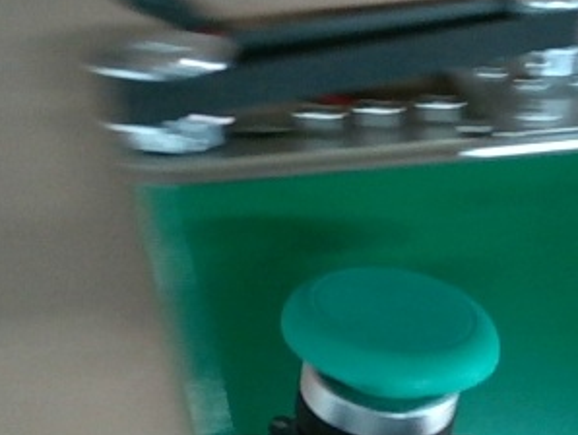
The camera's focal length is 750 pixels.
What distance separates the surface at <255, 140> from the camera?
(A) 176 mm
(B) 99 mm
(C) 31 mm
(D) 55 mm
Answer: (A)
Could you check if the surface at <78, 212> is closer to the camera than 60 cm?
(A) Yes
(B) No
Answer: (A)
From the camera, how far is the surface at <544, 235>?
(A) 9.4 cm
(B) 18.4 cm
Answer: (B)
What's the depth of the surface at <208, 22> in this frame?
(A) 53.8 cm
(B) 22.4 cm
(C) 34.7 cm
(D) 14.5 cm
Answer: (B)
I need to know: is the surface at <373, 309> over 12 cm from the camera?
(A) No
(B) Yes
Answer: (B)
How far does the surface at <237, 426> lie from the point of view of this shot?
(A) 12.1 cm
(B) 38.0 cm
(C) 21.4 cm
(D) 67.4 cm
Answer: (C)
